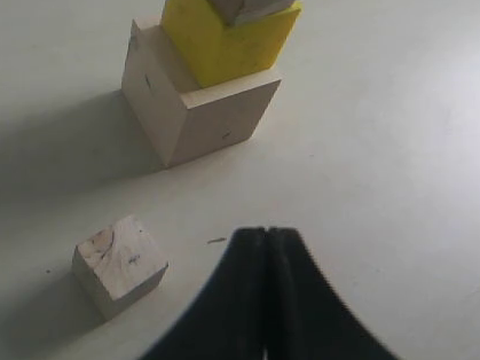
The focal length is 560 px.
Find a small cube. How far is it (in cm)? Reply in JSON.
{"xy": [118, 263], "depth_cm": 32.8}
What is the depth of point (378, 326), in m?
0.400
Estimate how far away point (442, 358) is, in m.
0.402
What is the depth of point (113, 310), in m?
0.332
